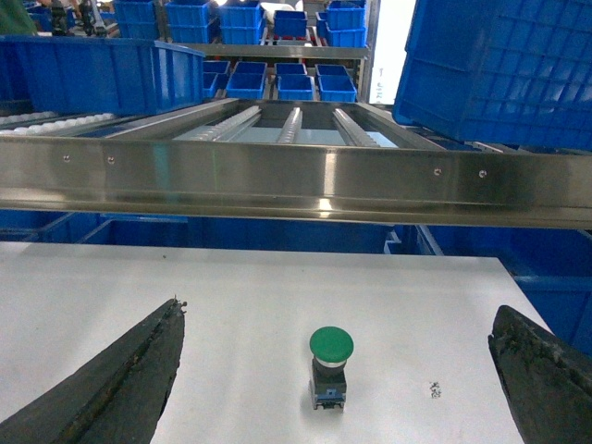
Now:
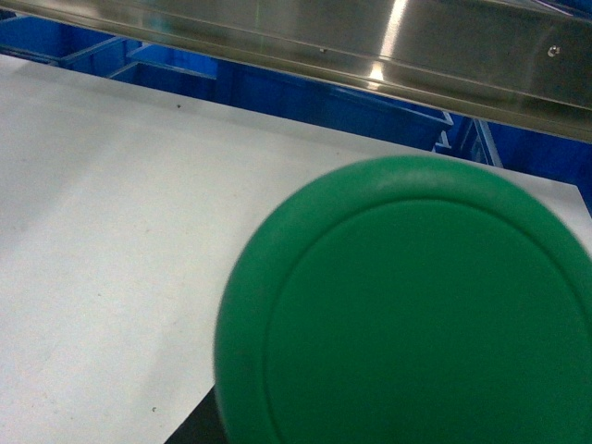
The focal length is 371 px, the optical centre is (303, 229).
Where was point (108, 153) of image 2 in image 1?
[110, 307]
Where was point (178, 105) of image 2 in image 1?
[164, 256]
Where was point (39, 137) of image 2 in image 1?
[48, 306]
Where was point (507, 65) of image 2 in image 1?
[410, 185]
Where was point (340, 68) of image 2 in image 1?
[291, 208]
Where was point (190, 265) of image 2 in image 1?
[196, 390]
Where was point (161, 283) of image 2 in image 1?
[174, 412]
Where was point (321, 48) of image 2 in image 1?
[273, 196]
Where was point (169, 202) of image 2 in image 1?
hidden
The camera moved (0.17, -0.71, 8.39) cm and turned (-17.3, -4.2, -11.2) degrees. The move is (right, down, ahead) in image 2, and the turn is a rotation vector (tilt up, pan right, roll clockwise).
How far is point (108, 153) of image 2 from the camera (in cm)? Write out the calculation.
Match in image 1: (110, 307)
Lens distortion: small
Without the rotation = (110, 307) rotated by (17.3, 4.2, 11.2) degrees = (144, 159)
Disparity in x = 144 - 108 = 36 px
Pixels from centre = 144 - 303 = -159 px
Depth = (focal length * move right - pixels from centre * move ahead) / disparity = (371 * 0.17 - (-159) * 8.39) / 36 = (63.07 - (-1334.01)) / 36 = 1397.08 / 36 = 38.8 cm
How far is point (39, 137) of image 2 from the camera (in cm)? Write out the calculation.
Match in image 1: (48, 306)
Lens distortion: small
Without the rotation = (48, 306) rotated by (17.3, 4.2, 11.2) degrees = (87, 146)
Disparity in x = 87 - 39 = 48 px
Pixels from centre = 87 - 303 = -216 px
Depth = (focal length * move right - pixels from centre * move ahead) / disparity = (371 * 0.17 - (-216) * 8.39) / 48 = (63.07 - (-1812.24)) / 48 = 1875.31 / 48 = 39.1 cm
